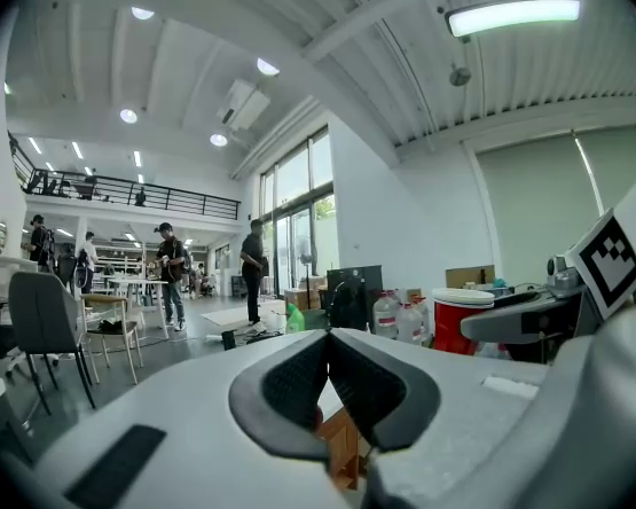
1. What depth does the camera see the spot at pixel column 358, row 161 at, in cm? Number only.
278.1
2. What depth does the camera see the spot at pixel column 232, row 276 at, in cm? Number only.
563.7
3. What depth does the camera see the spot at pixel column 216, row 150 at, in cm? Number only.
512.0
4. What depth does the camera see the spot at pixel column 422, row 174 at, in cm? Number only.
206.3
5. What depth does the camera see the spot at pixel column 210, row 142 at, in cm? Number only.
475.9
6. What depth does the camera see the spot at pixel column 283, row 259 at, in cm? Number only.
478.9
